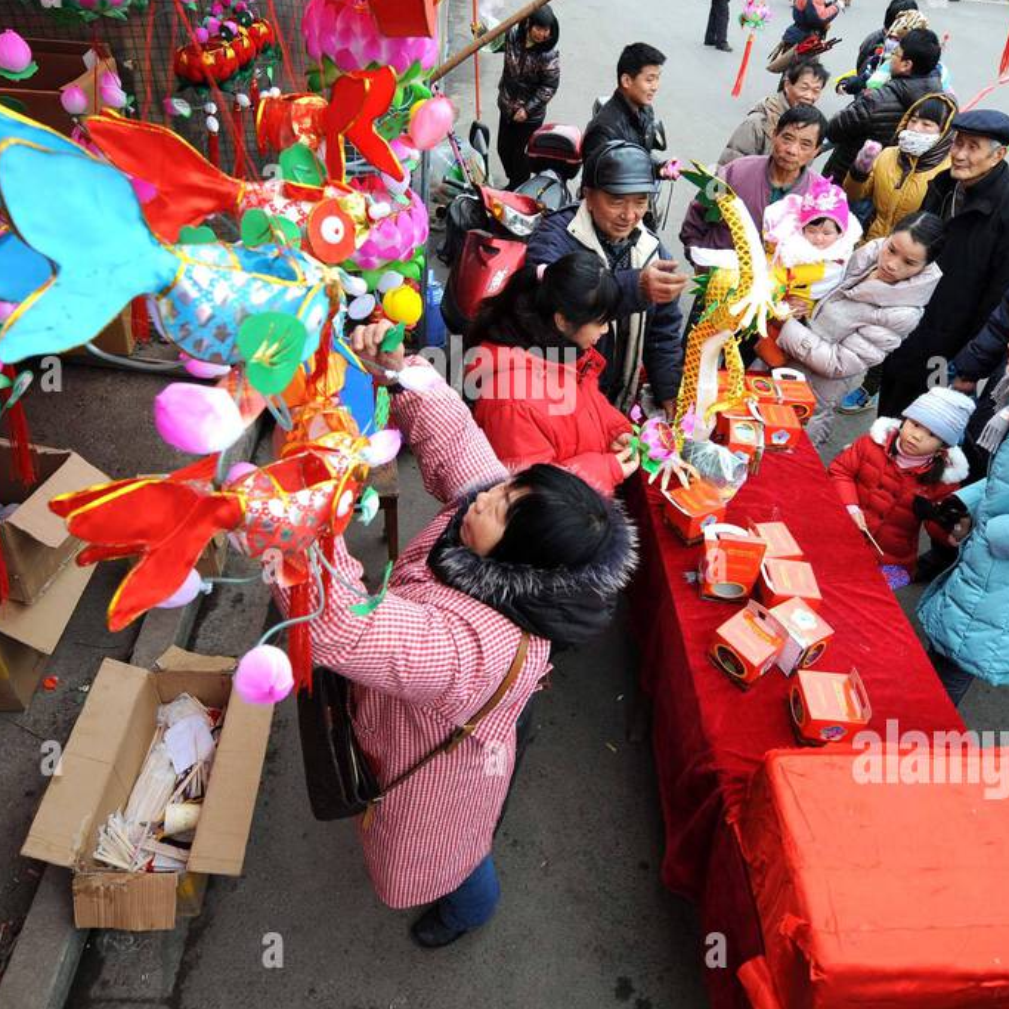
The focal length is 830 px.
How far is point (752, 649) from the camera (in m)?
2.268
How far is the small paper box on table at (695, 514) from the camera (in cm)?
263.3
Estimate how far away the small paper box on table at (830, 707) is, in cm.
211.1
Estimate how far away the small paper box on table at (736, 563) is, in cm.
248.6
